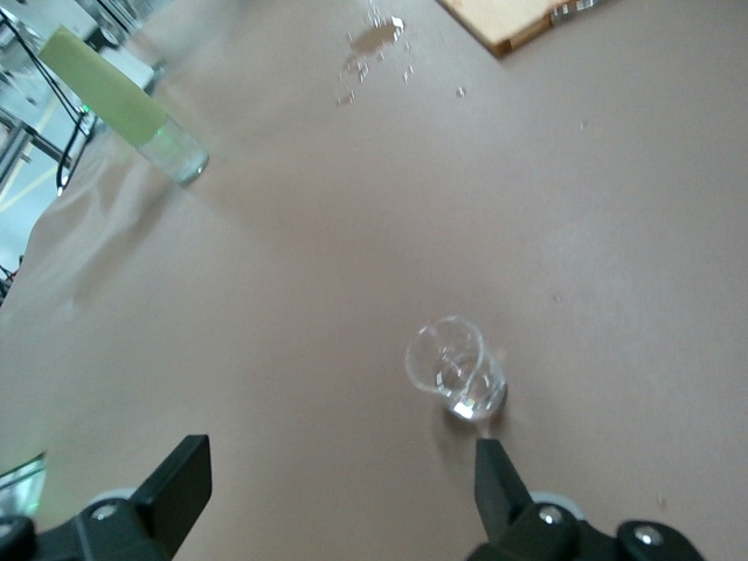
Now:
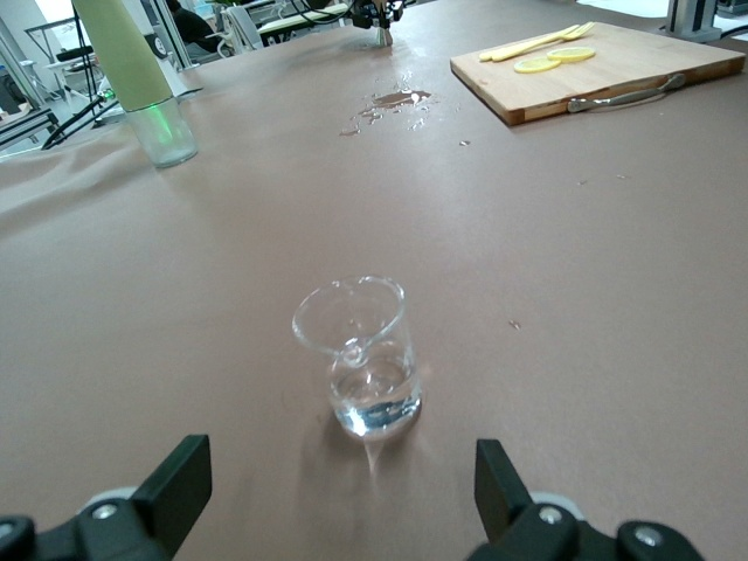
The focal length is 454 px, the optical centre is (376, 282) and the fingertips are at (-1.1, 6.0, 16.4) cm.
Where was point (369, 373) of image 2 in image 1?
[461, 370]
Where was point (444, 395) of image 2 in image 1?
[520, 371]
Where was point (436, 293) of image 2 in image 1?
[486, 281]
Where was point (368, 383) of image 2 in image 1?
[462, 377]
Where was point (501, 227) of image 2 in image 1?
[523, 195]
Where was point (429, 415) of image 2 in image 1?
[514, 390]
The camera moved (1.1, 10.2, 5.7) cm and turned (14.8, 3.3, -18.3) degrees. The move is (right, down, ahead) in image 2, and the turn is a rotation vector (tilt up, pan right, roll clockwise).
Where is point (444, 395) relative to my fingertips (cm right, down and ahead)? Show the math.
In image 1: (520, 371)
Lens distortion: small
Corrected for the turn = (520, 371) rotated by (-14.8, -3.3, 18.3) degrees = (447, 540)
Parallax in y = 540 - 395 = 145 px
Pixels from centre = 540 - 282 = 258 px
Depth = (focal length * move down - pixels from centre * move ahead) / parallax = (454 * 10.2 - 258 * 5.7) / 145 = (4630.8 - 1470.6) / 145 = 3160.2 / 145 = 21.8 cm
Right of the camera = (x - centre x) * depth / focal length = (444 - 376) * 21.8 / 454 = 3.3 cm
Down from the camera = (y - centre y) * depth / focal length = (395 - 282) * 21.8 / 454 = 5.4 cm
From the fingertips = (right, down, depth) - fingertips = (3.3, 5.4, 21.8) - (-1.1, 6.0, 16.4) = (4.4, -0.6, 5.4) cm
Would the fingertips close on that exact spot? no
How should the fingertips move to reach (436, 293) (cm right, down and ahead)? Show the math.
In image 1: (486, 281)
Lens distortion: small
Corrected for the turn = (486, 281) rotated by (-14.8, -3.3, 18.3) degrees = (439, 430)
Parallax in y = 430 - 293 = 137 px
Pixels from centre = 430 - 282 = 148 px
Depth = (focal length * move down - pixels from centre * move ahead) / parallax = (454 * 10.2 - 148 * 5.7) / 137 = (4630.8 - 843.6) / 137 = 3787.2 / 137 = 27.6 cm
Right of the camera = (x - centre x) * depth / focal length = (436 - 376) * 27.6 / 454 = 3.6 cm
Down from the camera = (y - centre y) * depth / focal length = (293 - 282) * 27.6 / 454 = 0.7 cm
From the fingertips = (right, down, depth) - fingertips = (3.6, 0.7, 27.6) - (-1.1, 6.0, 16.4) = (4.7, -5.3, 11.2) cm
Would the fingertips close on that exact spot? no
